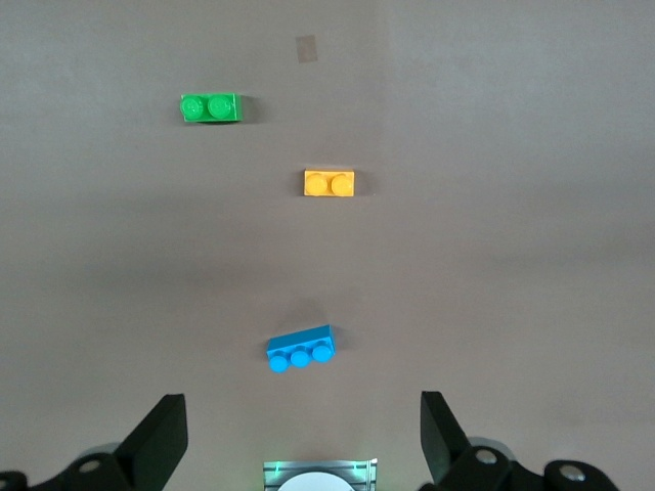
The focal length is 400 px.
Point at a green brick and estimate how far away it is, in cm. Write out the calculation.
Position in the image: (201, 107)
Edge pixels: (180, 107), (241, 107)
Apparent size = 241 - 180 = 61 px
Real size: about 6.8 cm
Depth = focal length * real size / apparent size = 400 * 6.8 / 61 = 44.6 cm
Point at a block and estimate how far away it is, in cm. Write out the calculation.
Position in the image: (301, 348)
Edge pixels: (268, 357), (334, 341)
Apparent size = sqrt((334 - 268)^2 + (357 - 341)^2) = 68 px
Real size: about 9.6 cm
Depth = focal length * real size / apparent size = 400 * 9.6 / 68 = 56.5 cm
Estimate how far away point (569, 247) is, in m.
0.57
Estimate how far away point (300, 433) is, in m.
0.66
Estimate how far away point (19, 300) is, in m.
0.58
